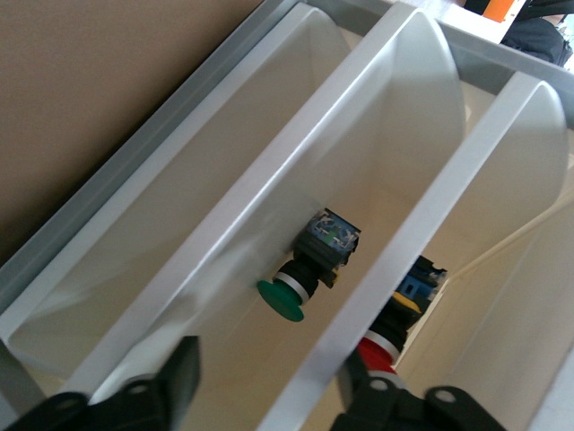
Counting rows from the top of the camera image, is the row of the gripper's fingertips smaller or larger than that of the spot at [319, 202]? larger
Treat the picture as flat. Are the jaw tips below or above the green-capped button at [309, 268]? below
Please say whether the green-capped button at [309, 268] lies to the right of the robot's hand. yes
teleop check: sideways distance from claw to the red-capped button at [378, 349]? 6.1 centimeters right
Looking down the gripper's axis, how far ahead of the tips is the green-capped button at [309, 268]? 8.0 centimeters
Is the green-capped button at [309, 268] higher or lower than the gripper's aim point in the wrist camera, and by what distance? 2.1 centimeters up
